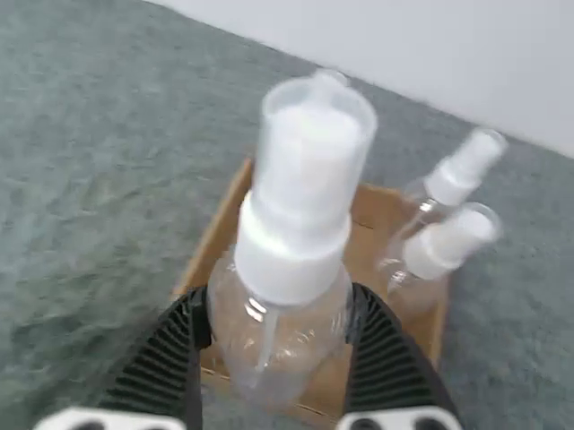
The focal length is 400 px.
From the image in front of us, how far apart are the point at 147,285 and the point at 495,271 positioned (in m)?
0.26

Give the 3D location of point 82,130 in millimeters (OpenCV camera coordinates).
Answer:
(-176, -71, 337)

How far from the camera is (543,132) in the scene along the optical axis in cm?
38.1

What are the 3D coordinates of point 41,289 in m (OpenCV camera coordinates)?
(-0.169, 0.050, 0.271)

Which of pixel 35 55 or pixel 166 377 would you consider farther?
pixel 35 55

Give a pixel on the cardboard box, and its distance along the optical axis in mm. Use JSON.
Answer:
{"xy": [368, 216], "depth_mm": 314}

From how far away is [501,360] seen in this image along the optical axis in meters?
0.28

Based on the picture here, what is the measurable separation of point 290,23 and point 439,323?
29.7 cm

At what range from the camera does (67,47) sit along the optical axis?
384 mm

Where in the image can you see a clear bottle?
[279, 305]

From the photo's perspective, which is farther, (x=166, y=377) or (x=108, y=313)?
(x=108, y=313)

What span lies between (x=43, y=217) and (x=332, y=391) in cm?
23.8

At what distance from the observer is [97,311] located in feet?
0.88

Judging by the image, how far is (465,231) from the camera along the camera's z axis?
17.1 centimetres

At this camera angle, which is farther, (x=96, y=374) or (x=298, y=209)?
(x=96, y=374)

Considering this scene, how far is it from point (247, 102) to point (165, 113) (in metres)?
0.07

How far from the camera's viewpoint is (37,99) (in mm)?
348

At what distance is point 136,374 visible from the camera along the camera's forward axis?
0.287ft

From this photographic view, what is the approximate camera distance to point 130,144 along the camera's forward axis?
33.5cm
